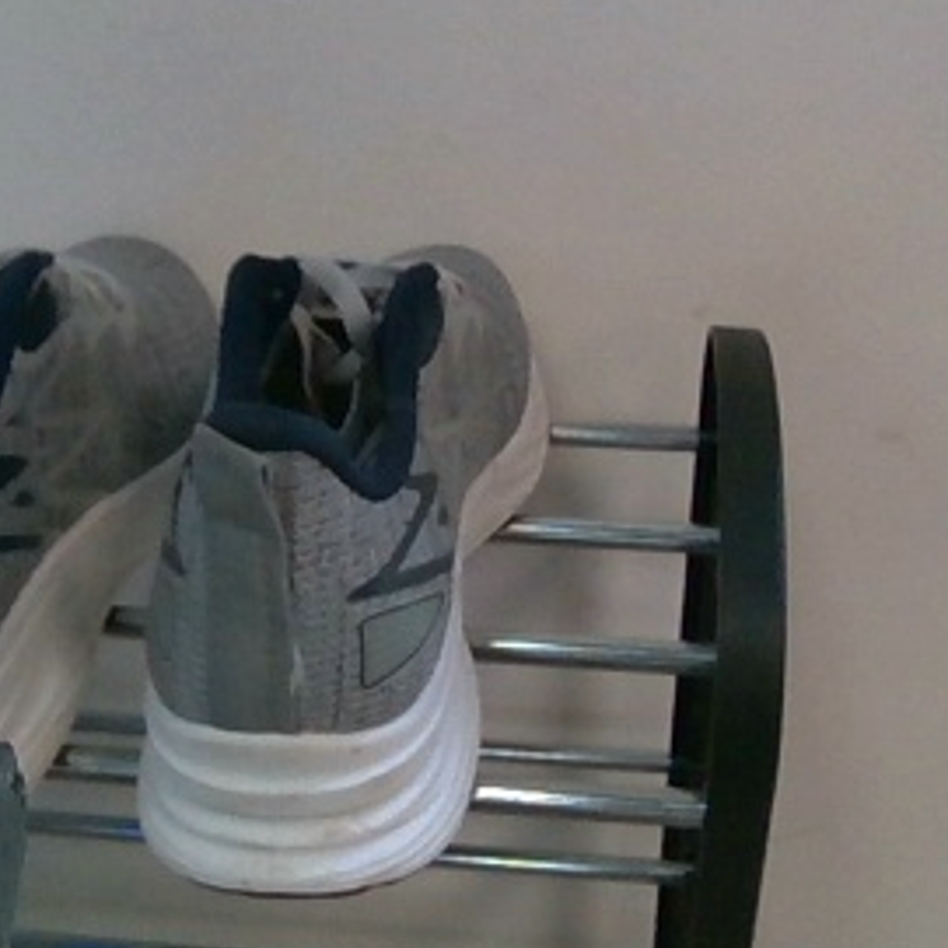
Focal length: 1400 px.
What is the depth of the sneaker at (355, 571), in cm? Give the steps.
Physical span ≈ 7.1 cm
Endpoints: (172, 531), (459, 594)
Apparent span = √((459 - 172)² + (594 - 531)²) = 294 px
Distance = focal length × physical span / apparent span = 1400 × 7.1 / 294 = 33.8 cm
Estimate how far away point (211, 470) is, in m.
0.310
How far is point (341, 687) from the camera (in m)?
0.321
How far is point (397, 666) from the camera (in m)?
0.329
